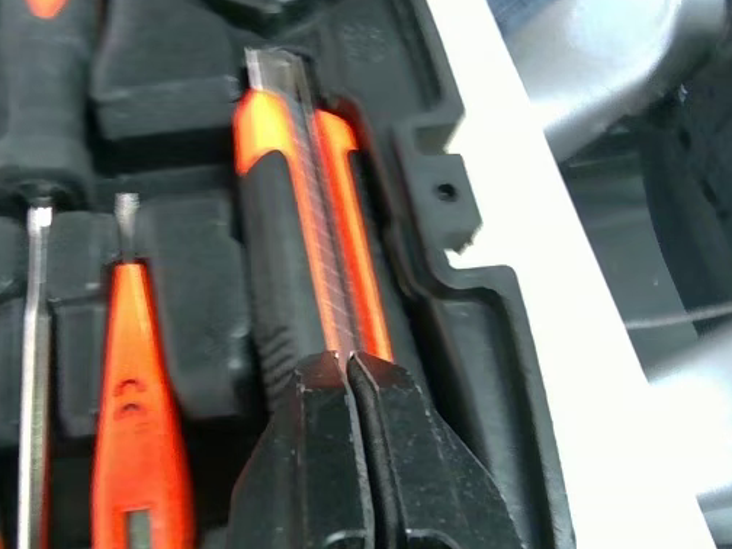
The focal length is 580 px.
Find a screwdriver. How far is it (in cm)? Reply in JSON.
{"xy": [141, 487], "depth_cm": 10.7}
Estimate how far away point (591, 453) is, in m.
0.13
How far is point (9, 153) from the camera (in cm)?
12.8
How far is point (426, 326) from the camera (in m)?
0.12
